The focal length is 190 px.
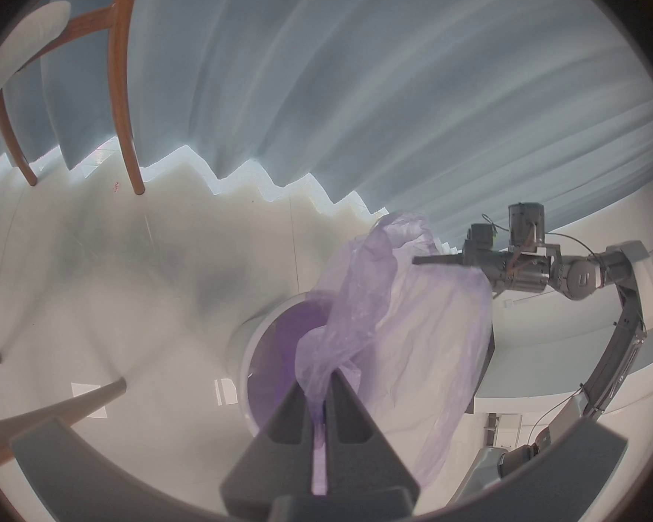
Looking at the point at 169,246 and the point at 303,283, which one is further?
the point at 303,283

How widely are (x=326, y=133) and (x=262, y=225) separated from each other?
28.4cm

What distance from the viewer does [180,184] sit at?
39.3 centimetres

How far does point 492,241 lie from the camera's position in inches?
9.00

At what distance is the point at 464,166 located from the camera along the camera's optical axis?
23.30 inches

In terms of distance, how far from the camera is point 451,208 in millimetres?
842

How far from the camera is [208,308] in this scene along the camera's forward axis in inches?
14.28

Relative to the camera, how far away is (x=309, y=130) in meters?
0.382

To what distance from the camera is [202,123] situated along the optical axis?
328mm

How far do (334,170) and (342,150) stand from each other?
71 mm

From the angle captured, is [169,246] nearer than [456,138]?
Yes

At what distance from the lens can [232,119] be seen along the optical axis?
0.964 feet

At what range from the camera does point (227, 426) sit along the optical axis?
0.295m

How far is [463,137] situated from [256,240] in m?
0.687

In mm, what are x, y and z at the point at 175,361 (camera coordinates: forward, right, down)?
(285, -298, 199)

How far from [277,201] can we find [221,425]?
0.601 metres

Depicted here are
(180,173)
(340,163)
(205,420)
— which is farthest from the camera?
(340,163)

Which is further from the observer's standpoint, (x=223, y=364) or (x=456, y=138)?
(x=456, y=138)

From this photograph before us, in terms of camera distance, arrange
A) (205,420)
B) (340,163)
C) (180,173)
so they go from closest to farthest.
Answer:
(205,420)
(180,173)
(340,163)

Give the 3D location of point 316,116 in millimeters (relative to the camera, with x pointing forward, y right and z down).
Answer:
(353, -17, -308)

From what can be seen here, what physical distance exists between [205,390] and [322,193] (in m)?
0.688

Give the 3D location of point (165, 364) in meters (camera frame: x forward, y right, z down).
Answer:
(0.272, -0.314, 0.202)

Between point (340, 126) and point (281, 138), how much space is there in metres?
0.158
